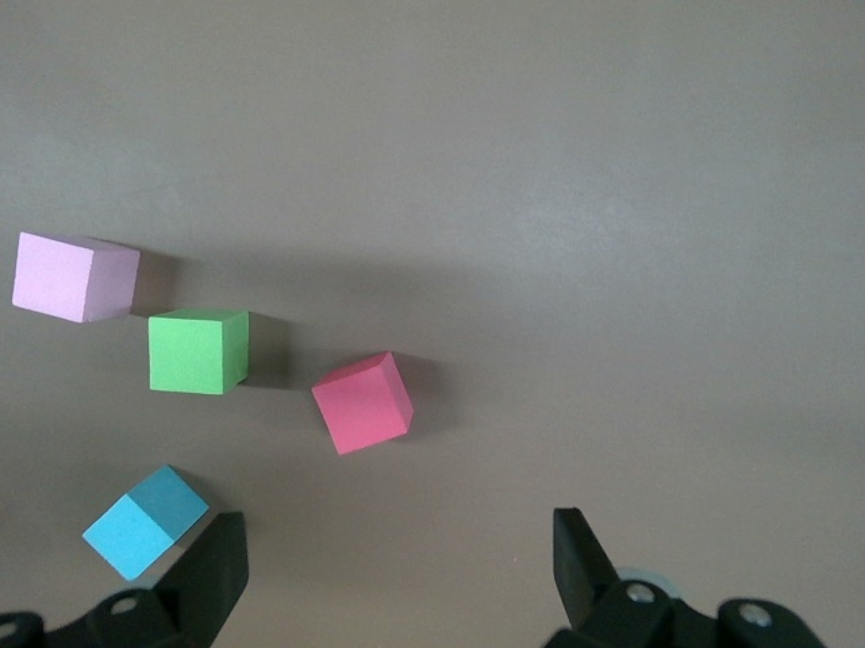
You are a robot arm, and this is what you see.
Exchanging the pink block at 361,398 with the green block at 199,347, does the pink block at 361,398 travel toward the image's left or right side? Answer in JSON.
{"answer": "left"}
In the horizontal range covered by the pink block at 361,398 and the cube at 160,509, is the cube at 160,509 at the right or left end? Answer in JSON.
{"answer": "left"}
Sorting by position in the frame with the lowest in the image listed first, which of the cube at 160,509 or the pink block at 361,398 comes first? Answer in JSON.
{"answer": "the cube"}
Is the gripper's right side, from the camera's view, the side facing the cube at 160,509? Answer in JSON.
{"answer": "no"}
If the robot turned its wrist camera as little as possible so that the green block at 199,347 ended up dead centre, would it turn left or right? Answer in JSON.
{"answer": "left"}
